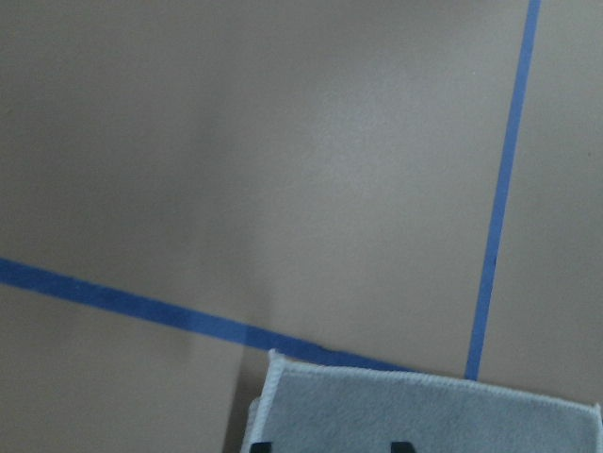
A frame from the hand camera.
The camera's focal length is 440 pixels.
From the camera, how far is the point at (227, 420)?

208 mm or so.

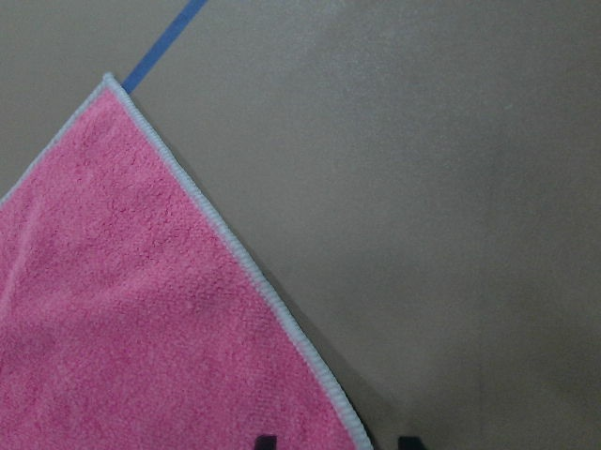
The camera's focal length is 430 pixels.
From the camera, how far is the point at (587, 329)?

142 mm or so.

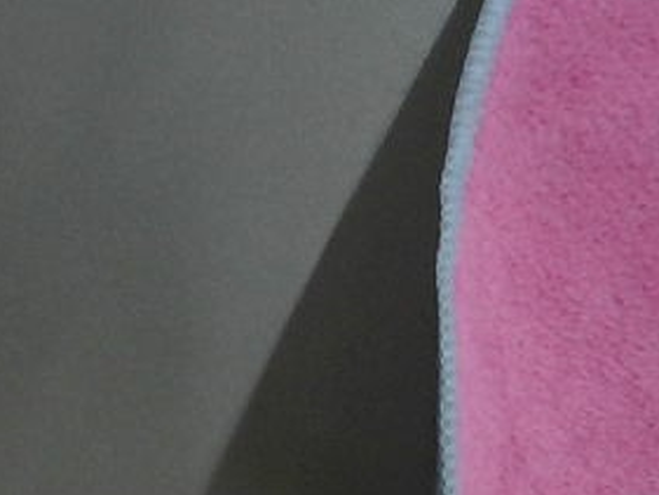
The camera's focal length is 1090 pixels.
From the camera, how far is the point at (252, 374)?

216 mm or so.

